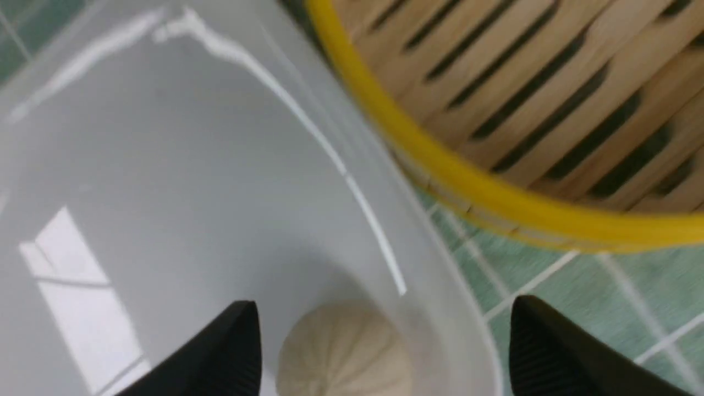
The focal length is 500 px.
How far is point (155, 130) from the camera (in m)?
0.238
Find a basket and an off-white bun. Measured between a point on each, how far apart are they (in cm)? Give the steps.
Basket: pixel (531, 97), depth: about 19.4 cm
Off-white bun: pixel (343, 358), depth: about 18.3 cm
Gap across the image: about 12.2 cm
Depth gap = 19.4 - 18.3 = 1.1 cm
Straight-line distance = sqrt(gap across the image^2 + depth gap^2) = sqrt(12.2^2 + 1.1^2) = 12.2 cm
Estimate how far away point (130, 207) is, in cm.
23.9
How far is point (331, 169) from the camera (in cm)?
22.3
